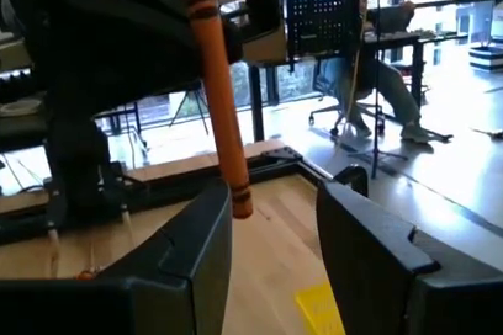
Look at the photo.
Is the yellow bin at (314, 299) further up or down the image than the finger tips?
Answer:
Down.
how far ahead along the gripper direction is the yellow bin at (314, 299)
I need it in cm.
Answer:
19.2 cm.
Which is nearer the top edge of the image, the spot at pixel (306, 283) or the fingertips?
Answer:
The fingertips.
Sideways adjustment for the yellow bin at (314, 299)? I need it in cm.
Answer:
Right 5.6 cm.
